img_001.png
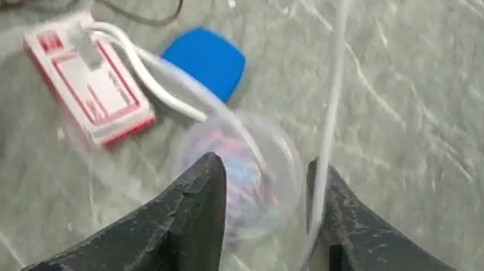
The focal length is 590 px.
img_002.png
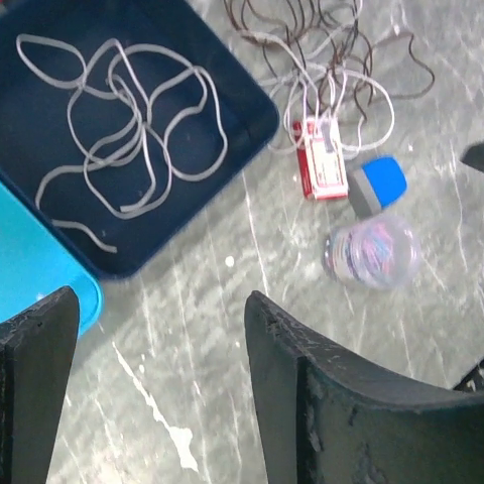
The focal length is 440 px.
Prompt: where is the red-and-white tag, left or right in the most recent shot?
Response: right

